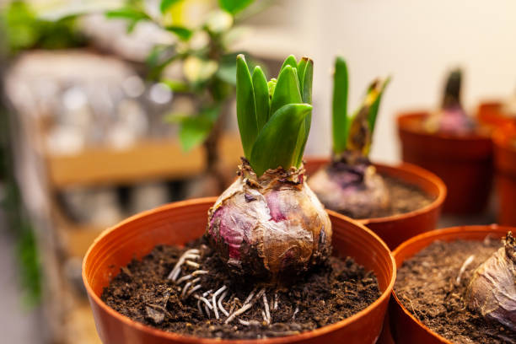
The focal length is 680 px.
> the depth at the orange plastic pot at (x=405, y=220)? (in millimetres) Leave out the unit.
539
